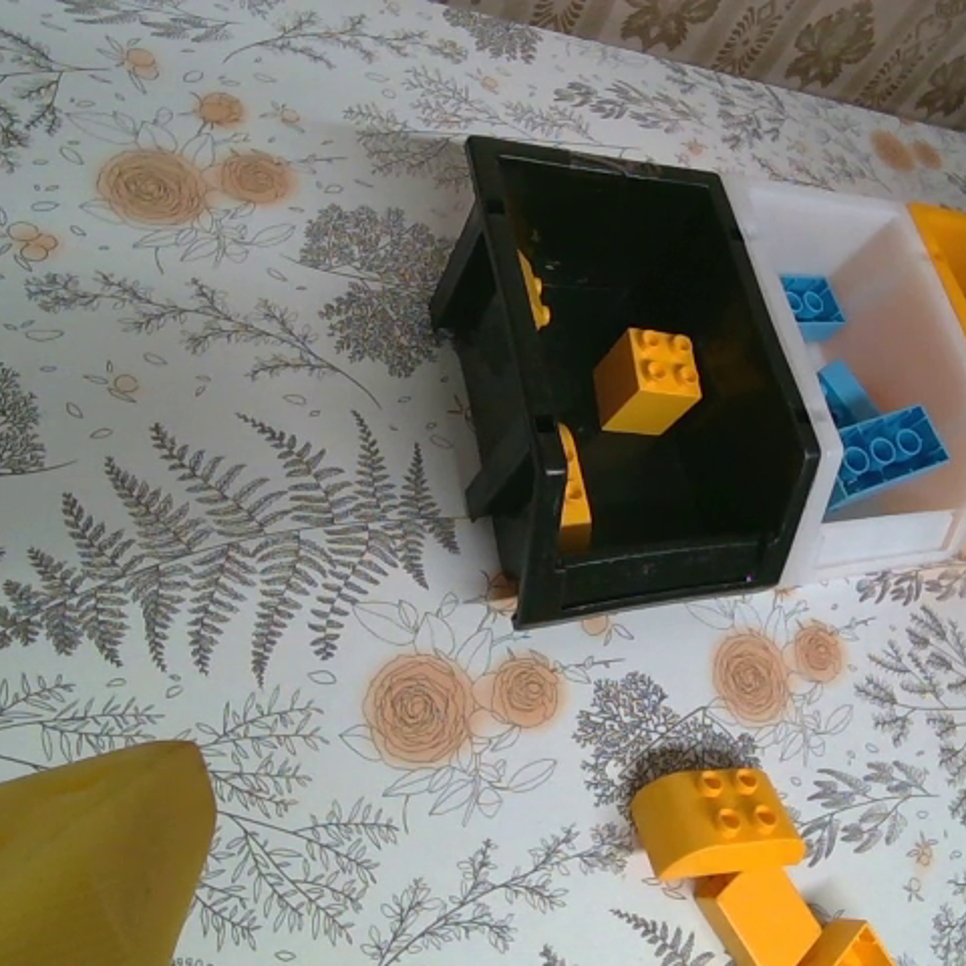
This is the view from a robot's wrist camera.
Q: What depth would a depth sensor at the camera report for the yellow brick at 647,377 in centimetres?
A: 33.4 cm
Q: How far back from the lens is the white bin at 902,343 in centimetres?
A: 40.3 cm
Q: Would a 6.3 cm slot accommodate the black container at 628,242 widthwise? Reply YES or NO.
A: NO
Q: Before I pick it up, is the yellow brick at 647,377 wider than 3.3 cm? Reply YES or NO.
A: YES
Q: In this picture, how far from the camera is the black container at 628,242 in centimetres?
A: 36.5 cm
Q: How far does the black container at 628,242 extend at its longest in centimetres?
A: 18.1 cm
